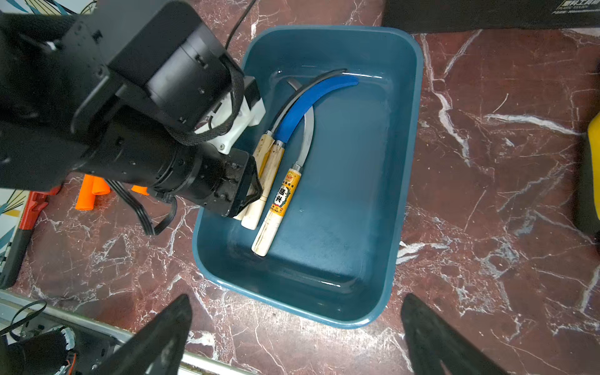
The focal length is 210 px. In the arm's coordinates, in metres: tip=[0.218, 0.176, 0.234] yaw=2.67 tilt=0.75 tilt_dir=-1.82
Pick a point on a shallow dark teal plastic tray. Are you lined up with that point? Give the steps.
Shallow dark teal plastic tray: pixel (323, 275)
Spot straight below the gripper: (326, 265)
Offset right in the picture ≈ -0.003 m
Offset up in the picture ≈ -0.013 m
Picture right, in the arm's axes = (cos(yaw), sin(yaw)) = (cos(2.67), sin(2.67)) = (-0.891, 0.454)
Picture up, in the arm's axes = (-sin(yaw), cos(yaw)) = (-0.454, -0.891)
Move = offset right × picture right + offset up × picture up = -0.003 × (-0.891, 0.454) + (-0.013) × (-0.454, -0.891) = (0.009, 0.010) m
New position = tip + move = (0.218, 0.176) + (0.009, 0.010) = (0.227, 0.186) m
Distance to move = √(0.009² + 0.010²) = 0.013 m
Lined up (within 0.02 m)? 0.013 < 0.02, so yes
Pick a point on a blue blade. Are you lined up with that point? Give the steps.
Blue blade: pixel (332, 83)
Spot straight below the gripper: (326, 265)
Offset right in the picture ≈ 0.018 m
Offset up in the picture ≈ 0.268 m
Picture right, in the arm's axes = (cos(yaw), sin(yaw)) = (cos(2.67), sin(2.67)) = (-0.891, 0.454)
Picture up, in the arm's axes = (-sin(yaw), cos(yaw)) = (-0.454, -0.891)
Move = offset right × picture right + offset up × picture up = 0.018 × (-0.891, 0.454) + 0.268 × (-0.454, -0.891) = (-0.138, -0.231) m
New position = tip + move = (0.218, 0.176) + (-0.138, -0.231) = (0.080, -0.055) m
Distance to move = √((-0.138)² + (-0.231)²) = 0.269 m
Lined up (within 0.02 m)? 0.269 ≥ 0.02, so no
